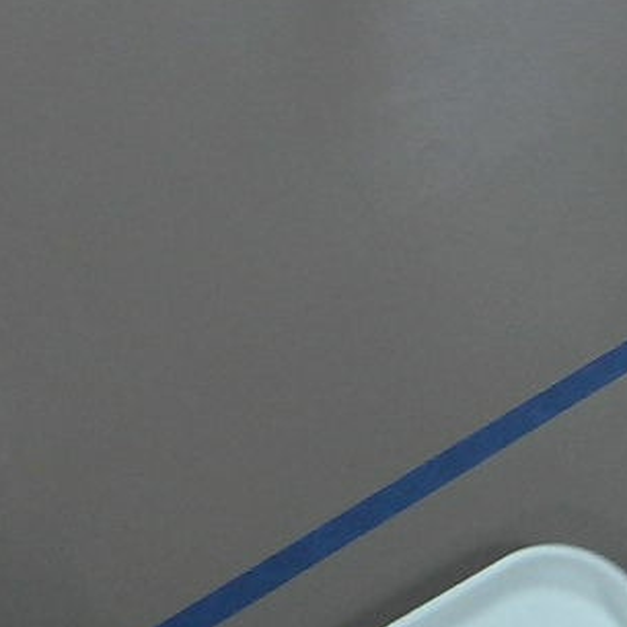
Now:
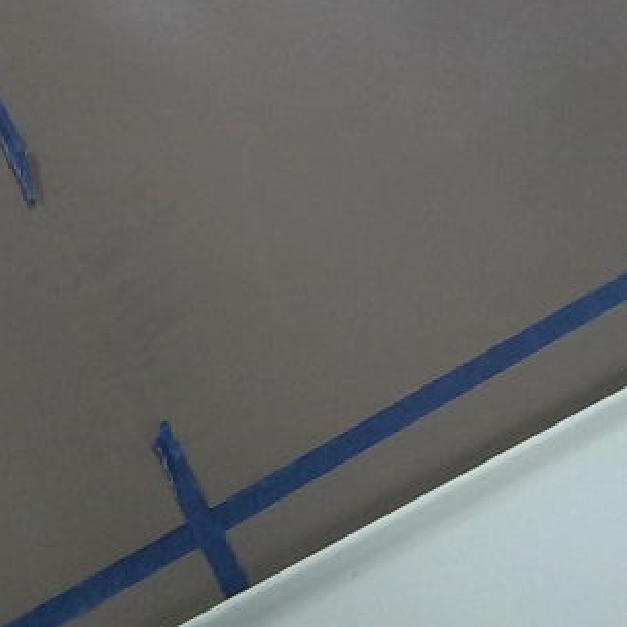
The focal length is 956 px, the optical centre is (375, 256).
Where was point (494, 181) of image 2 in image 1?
[284, 354]
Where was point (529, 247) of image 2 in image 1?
[319, 432]
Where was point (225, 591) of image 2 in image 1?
out of view
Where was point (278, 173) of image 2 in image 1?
[35, 350]
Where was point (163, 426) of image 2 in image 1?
out of view
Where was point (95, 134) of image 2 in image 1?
out of view
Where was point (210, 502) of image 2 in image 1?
out of view
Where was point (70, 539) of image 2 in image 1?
out of view
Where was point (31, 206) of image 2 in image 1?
out of view
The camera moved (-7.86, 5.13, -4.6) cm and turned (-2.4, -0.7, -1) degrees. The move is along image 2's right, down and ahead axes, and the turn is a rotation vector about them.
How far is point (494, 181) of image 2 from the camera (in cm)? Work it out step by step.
Same point in image 1: (284, 354)
Lens distortion: small
Without the rotation = (284, 354) rotated by (2.4, 0.7, 1) degrees = (295, 312)
Shift in x = 295 − 494 = -199 px
Pixels from centre = 295 − 375 = -80 px
Depth = (focal length × move right − pixels from centre × move ahead) / shift = (956 × (-7.86) − (-80) × (-4.6)) / (-199) = (-7514.16 − 368) / (-199) = -7882.16 / (-199) = 39.6 cm
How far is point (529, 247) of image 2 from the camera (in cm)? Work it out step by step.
Same point in image 1: (319, 432)
Lens distortion: small
Without the rotation = (319, 432) rotated by (2.4, 0.7, 1) degrees = (328, 390)
Shift in x = 328 − 529 = -201 px
Pixels from centre = 328 − 375 = -47 px
Depth = (focal length × move right − pixels from centre × move ahead) / shift = (956 × (-7.86) − (-47) × (-4.6)) / (-201) = (-7514.16 − 216.2) / (-201) = -7730.36 / (-201) = 38.5 cm
